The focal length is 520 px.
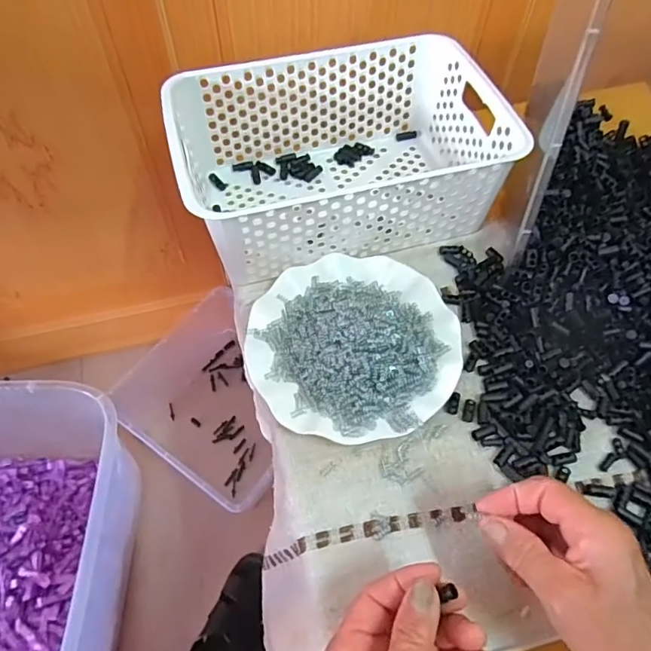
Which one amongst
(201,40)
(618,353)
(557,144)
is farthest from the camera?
(201,40)

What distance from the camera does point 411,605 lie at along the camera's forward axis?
11.74 inches

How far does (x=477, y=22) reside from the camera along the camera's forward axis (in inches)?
25.39

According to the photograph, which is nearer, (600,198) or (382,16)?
(600,198)

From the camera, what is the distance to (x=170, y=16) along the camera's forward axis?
55.3 centimetres

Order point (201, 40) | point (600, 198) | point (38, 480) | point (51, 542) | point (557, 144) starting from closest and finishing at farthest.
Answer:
point (557, 144)
point (600, 198)
point (201, 40)
point (51, 542)
point (38, 480)

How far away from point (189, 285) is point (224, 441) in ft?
0.942

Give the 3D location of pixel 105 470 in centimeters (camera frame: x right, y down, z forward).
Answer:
(-28.4, 18.7, 66.3)

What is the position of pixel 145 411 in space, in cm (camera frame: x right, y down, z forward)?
(-33.1, 15.8, 94.5)

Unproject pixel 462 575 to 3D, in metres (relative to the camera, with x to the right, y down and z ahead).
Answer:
(0.099, 0.180, 0.372)

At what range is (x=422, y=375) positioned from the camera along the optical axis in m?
0.431

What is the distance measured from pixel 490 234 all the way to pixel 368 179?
0.152 m

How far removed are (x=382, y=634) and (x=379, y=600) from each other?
18 millimetres

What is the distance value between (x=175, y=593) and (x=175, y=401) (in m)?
0.322

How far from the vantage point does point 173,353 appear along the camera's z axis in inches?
37.40

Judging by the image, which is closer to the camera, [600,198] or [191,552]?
[600,198]

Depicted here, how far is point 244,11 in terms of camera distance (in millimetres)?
568

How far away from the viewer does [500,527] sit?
1.040ft

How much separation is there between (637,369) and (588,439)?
0.078 m

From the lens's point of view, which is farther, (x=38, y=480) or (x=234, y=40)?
(x=38, y=480)

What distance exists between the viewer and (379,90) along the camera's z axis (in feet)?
1.881

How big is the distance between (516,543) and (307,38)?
568 millimetres

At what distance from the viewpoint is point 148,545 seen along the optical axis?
0.831 meters
